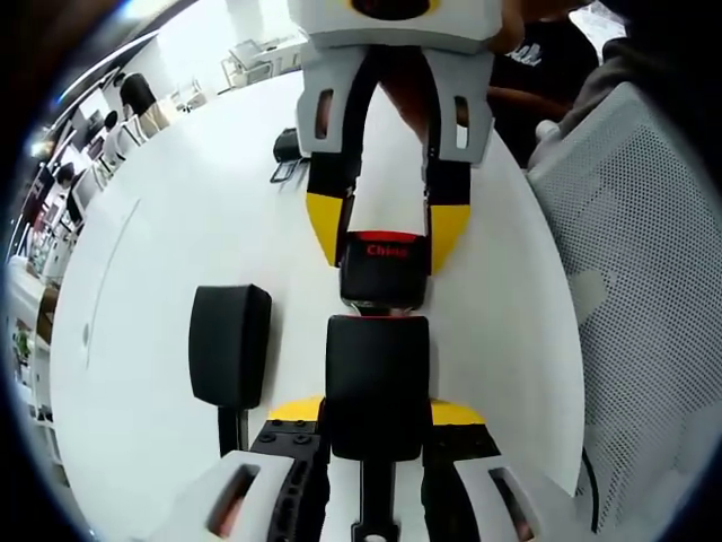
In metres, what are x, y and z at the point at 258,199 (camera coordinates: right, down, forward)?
(-0.101, -0.077, 0.186)

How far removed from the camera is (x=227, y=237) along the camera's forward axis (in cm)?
17.1

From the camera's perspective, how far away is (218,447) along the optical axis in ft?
0.353

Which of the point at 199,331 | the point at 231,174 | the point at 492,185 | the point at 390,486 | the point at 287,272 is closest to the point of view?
the point at 390,486

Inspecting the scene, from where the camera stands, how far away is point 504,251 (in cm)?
15.5

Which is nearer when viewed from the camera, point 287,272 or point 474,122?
point 474,122

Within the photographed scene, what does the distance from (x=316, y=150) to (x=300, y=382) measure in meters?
0.128

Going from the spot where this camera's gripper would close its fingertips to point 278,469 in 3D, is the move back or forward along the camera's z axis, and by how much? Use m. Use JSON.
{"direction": "back", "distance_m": 0.065}

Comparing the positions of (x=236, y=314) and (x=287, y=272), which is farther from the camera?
(x=287, y=272)

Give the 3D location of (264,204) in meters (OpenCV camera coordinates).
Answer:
(-0.092, -0.070, 0.183)

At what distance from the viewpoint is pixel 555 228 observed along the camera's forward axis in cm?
17.3

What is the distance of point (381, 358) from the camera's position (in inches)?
4.09

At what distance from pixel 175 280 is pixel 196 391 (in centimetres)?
10.8

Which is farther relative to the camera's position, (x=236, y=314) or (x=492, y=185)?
(x=492, y=185)

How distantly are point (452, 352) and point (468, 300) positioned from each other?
3.5 cm

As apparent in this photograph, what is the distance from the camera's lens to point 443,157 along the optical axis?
0.105 metres

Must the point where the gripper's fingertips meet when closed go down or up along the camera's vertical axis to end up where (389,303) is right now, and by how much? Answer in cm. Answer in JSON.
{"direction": "up", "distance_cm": 4.9}

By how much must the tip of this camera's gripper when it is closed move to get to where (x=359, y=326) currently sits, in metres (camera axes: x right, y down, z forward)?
(-0.009, -0.040, -0.006)

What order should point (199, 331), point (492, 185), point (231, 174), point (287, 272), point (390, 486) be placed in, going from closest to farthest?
point (390, 486) → point (199, 331) → point (287, 272) → point (492, 185) → point (231, 174)

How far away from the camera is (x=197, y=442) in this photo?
10.7 cm

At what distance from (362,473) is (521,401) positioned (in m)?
0.102

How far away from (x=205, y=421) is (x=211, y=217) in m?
0.176

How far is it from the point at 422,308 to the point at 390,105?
0.899ft

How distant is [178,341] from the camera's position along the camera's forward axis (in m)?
0.137

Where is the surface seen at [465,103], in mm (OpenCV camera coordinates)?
(48, -94, 90)

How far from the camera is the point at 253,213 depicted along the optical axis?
7.07 inches

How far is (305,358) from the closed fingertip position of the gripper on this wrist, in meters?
0.049
